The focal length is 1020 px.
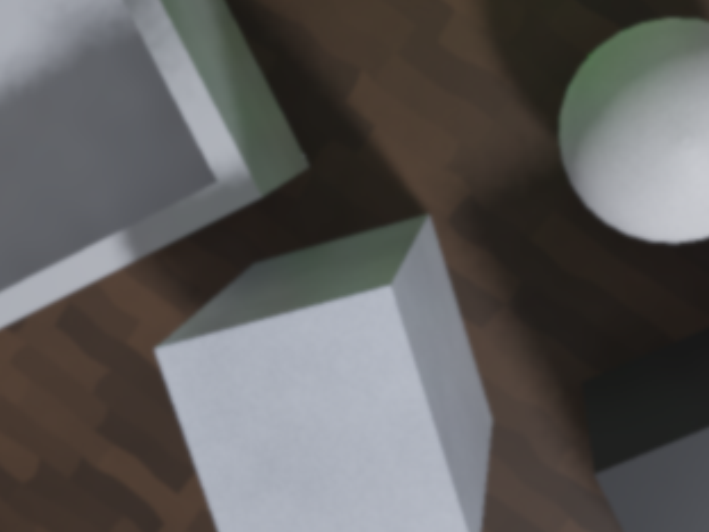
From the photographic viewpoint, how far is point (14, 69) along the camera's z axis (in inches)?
9.39

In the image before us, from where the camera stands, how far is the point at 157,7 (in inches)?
7.45

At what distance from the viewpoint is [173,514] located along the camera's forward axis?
0.26 metres

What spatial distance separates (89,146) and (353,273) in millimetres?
84

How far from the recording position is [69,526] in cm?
26.7

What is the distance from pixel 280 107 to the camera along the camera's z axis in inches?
9.17

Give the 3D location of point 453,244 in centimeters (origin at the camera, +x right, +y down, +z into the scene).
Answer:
(2.3, -0.5, 23.3)

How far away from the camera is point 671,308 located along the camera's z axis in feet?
0.75

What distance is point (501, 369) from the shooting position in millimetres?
238

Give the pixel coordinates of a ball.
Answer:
(676, 130)

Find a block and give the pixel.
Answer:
[335, 417]

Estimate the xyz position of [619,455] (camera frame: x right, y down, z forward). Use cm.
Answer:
(4.9, 3.5, 19.0)

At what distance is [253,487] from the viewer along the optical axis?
182 millimetres
